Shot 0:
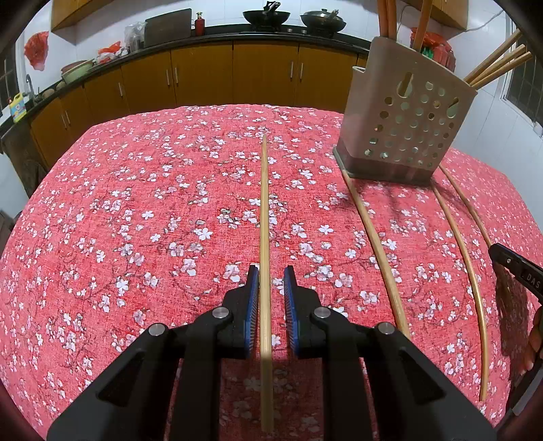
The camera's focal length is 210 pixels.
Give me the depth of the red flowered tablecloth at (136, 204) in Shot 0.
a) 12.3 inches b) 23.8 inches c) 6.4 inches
c

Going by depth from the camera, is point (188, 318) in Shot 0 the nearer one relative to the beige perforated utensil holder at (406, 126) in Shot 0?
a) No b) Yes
b

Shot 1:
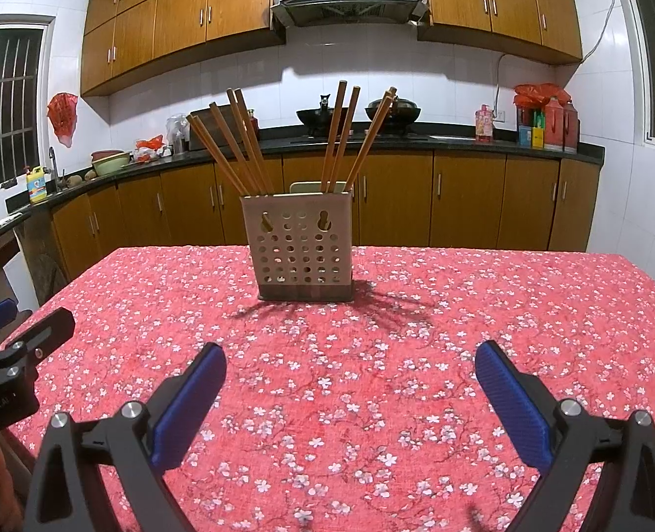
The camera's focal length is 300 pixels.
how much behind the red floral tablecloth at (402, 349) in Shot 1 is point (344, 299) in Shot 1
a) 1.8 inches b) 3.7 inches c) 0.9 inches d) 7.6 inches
b

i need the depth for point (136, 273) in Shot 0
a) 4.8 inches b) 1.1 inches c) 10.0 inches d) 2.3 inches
a

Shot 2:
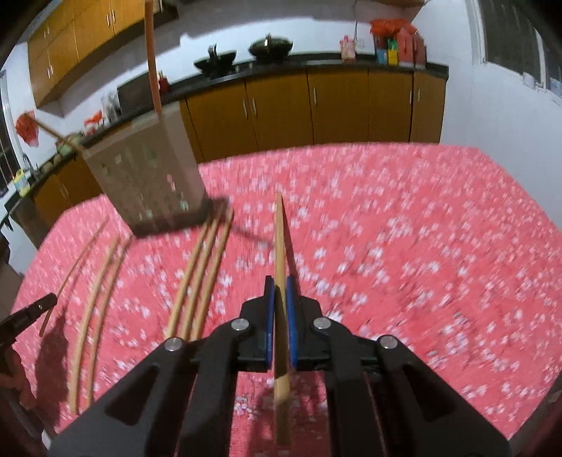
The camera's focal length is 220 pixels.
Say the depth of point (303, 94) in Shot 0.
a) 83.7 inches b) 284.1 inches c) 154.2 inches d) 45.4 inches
d

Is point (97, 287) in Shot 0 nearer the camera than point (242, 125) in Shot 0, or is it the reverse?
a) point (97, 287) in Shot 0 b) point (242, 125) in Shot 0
a

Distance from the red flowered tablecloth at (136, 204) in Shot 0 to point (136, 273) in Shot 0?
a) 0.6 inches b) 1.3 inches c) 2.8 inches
c

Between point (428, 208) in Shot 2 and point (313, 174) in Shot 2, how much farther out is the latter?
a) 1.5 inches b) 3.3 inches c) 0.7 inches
b

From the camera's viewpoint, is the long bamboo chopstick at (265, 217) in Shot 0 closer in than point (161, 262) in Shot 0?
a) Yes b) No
b

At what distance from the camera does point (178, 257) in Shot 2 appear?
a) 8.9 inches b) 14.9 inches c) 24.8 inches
a

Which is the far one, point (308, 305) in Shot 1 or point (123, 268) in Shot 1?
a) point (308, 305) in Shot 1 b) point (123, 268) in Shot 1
b

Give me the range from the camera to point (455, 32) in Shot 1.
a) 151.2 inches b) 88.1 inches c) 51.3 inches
c

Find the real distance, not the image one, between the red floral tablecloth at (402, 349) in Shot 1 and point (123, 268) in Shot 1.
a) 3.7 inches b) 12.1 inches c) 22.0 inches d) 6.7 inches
c

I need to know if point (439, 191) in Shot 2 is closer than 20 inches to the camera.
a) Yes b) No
a

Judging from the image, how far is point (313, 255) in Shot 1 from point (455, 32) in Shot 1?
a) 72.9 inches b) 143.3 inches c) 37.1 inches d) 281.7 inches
a

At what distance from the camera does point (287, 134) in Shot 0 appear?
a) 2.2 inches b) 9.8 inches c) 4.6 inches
b

